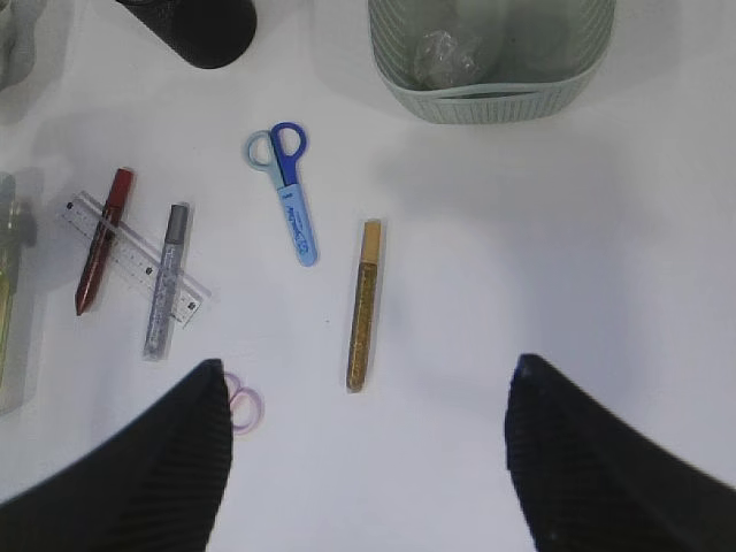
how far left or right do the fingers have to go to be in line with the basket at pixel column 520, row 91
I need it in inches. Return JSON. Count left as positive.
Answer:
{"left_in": -4.0}
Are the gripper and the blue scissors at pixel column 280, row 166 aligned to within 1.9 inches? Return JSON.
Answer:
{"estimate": false}
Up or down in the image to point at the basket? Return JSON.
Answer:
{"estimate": "up"}
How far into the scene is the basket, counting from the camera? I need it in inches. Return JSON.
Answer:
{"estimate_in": 13.9}
